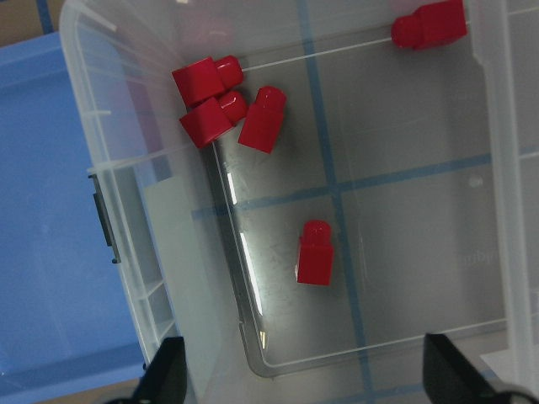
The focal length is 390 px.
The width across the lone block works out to 3.3 cm.
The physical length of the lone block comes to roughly 6.2 cm.
